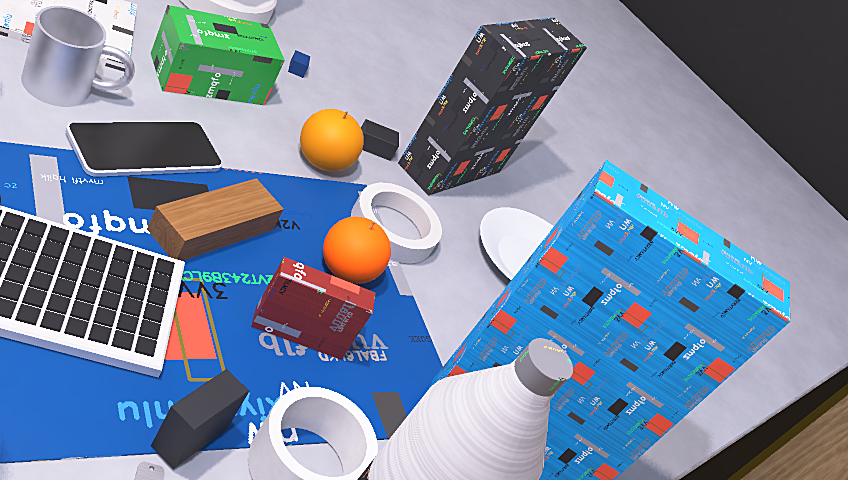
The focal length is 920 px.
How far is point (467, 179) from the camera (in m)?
1.195
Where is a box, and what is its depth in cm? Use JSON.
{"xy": [628, 322], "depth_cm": 74.6}
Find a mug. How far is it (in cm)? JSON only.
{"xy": [68, 64], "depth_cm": 91.2}
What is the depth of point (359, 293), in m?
0.845
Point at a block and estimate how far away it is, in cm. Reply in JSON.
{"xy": [214, 219], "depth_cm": 88.7}
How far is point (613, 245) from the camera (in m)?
0.714
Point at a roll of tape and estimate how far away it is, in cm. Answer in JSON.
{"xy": [319, 420], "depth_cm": 79.6}
